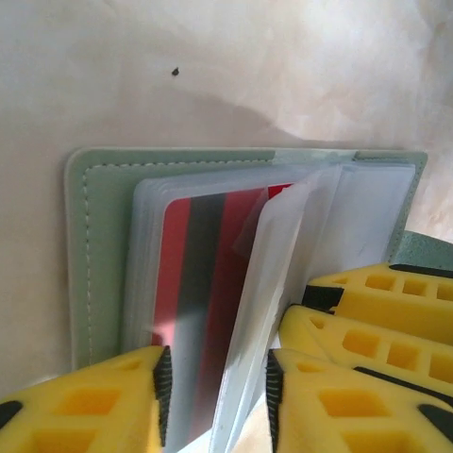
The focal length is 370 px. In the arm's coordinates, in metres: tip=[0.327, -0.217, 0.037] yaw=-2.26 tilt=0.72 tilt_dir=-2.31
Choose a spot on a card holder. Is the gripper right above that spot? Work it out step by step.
Card holder: at (96, 246)
Where the gripper would land: (192, 341)
Gap right in the picture ~ -0.019 m
Gap up in the picture ~ 0.034 m
Picture right, in the arm's axes = (cos(yaw), sin(yaw)) = (cos(-2.26), sin(-2.26)) = (-0.636, -0.772)
Picture up, in the arm's axes = (-sin(yaw), cos(yaw)) = (0.772, -0.636)
Move = gap right * picture right + gap up * picture up = -0.019 * (-0.636, -0.772) + 0.034 * (0.772, -0.636) = (0.038, -0.007) m
Goal = tip + move = (0.327, -0.217) + (0.038, -0.007) = (0.365, -0.224) m
Length of the move = sqrt(0.038**2 + (-0.007)**2) = 0.039 m
Lined up (within 0.02 m)? 0.039 >= 0.02, so no
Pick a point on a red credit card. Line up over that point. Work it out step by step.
Red credit card: at (203, 274)
Where the gripper would land: (192, 341)
Gap right in the picture ~ 0.003 m
Gap up in the picture ~ 0.021 m
Picture right, in the arm's axes = (cos(yaw), sin(yaw)) = (cos(-2.26), sin(-2.26)) = (-0.636, -0.772)
Picture up, in the arm's axes = (-sin(yaw), cos(yaw)) = (0.772, -0.636)
Move = gap right * picture right + gap up * picture up = 0.003 * (-0.636, -0.772) + 0.021 * (0.772, -0.636) = (0.014, -0.016) m
Goal = tip + move = (0.327, -0.217) + (0.014, -0.016) = (0.341, -0.233) m
Length of the move = sqrt(0.014**2 + (-0.016)**2) = 0.021 m
Lined up before moving (within 0.02 m)? 0.021 >= 0.02, so no
